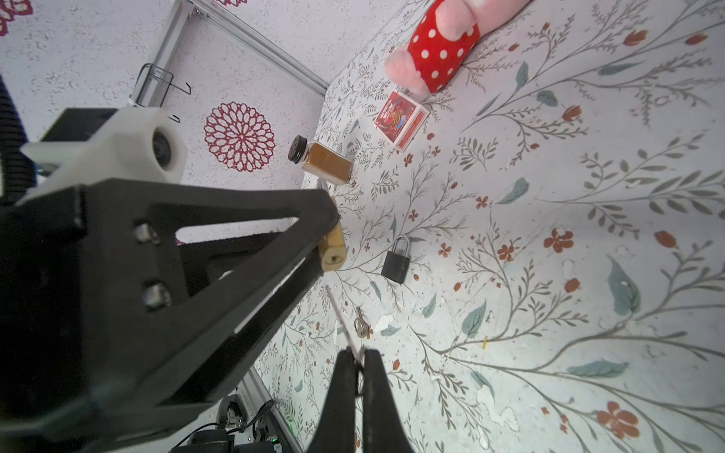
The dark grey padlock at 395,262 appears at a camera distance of 28.7 centimeters.
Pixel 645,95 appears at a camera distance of 16.2 centimeters.
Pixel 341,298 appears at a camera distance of 37.0 centimeters.
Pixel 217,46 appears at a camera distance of 63.8 centimeters.
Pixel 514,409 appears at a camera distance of 17.0 centimeters.
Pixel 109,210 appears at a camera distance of 7.8 centimeters.
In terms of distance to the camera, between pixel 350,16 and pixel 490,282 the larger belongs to pixel 350,16.
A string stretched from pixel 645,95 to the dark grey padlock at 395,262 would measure 22.4 centimeters.
